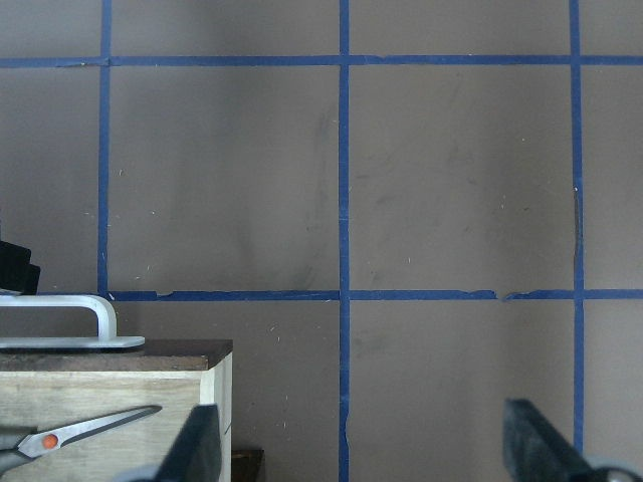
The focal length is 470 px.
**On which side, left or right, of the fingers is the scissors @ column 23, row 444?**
Left.

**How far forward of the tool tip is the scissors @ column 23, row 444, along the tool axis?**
Approximately 4.4 inches.

